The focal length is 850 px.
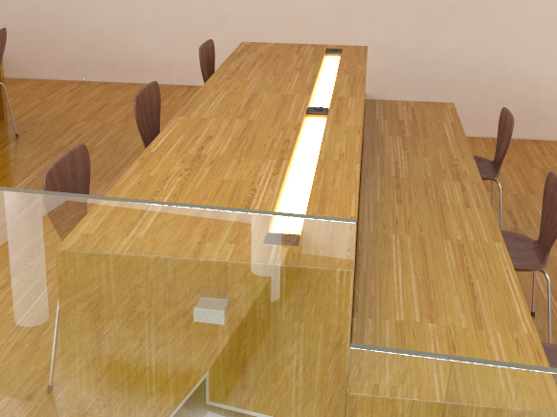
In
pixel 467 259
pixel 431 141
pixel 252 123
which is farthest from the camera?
pixel 431 141

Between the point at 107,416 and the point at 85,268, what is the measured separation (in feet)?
1.39

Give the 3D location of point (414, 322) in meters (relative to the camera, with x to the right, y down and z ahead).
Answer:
(0.39, 0.33, 2.50)

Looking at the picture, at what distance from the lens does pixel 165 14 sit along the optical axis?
653cm

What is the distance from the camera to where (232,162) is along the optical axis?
2870mm

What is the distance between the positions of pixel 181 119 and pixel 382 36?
3.38 m

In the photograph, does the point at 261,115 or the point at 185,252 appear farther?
the point at 261,115

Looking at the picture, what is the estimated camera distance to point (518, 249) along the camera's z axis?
363cm

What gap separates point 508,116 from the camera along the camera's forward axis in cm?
451

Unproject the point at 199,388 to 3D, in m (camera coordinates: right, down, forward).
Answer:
(-0.20, 0.45, 2.16)

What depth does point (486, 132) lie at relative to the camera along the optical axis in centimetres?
659

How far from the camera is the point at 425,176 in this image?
376 centimetres

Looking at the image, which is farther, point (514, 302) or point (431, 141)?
point (431, 141)

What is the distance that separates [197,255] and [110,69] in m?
5.00

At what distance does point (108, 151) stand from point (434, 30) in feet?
9.05

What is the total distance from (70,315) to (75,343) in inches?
3.2

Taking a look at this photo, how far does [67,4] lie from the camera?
6.59 meters

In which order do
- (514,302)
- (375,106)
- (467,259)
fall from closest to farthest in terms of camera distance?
(514,302) < (467,259) < (375,106)

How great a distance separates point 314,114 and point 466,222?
776 mm

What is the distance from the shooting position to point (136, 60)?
669cm

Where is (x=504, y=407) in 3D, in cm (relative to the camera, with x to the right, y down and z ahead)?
(52, 46, 202)

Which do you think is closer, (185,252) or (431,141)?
(185,252)

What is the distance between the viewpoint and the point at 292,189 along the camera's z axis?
2687 mm
